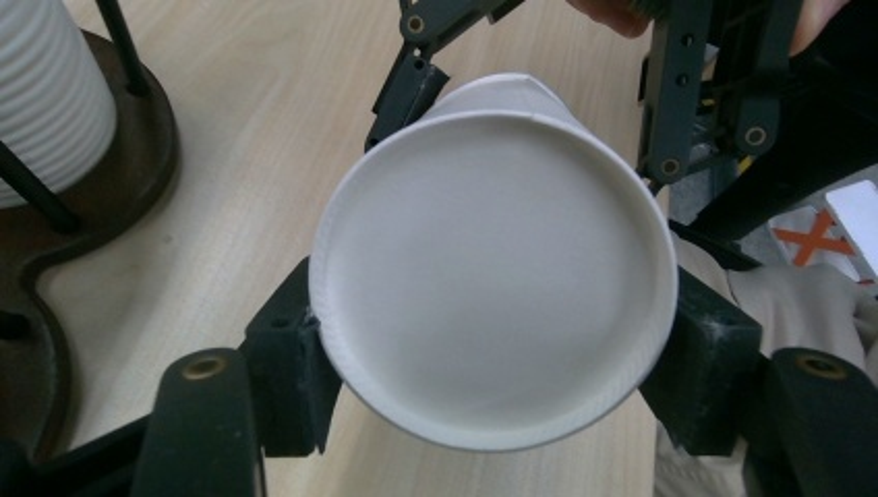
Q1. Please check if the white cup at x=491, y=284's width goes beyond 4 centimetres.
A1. yep

